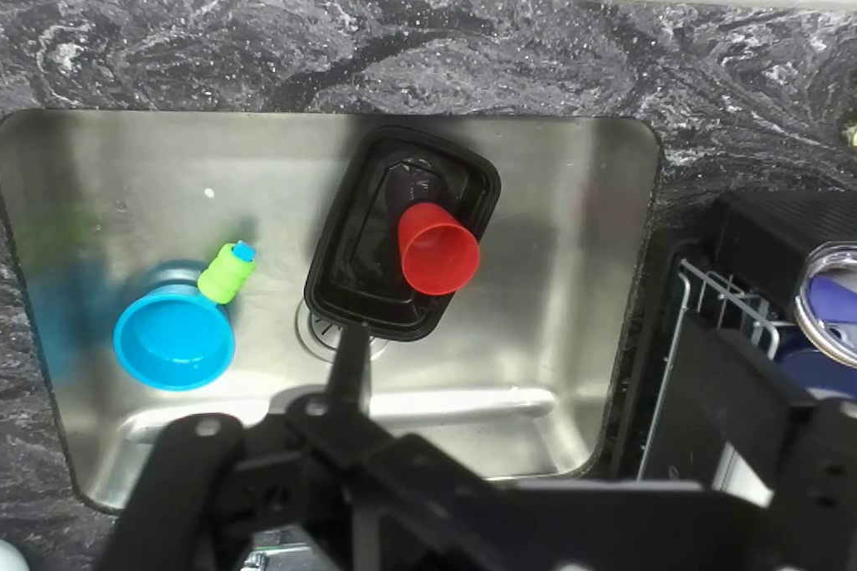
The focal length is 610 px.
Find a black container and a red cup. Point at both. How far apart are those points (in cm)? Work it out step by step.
Black container: at (411, 169), depth ≈ 63.0 cm
Red cup: at (437, 250), depth ≈ 63.4 cm
Gap across the image ≈ 8.7 cm
Depth gap = 63.4 - 63.0 = 0.4 cm
Straight-line distance = √(gap across the image² + depth gap²) = √(8.7² + 0.4²) = 8.7 cm
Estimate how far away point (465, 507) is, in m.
0.082
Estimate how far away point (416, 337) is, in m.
0.679
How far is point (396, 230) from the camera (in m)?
0.658
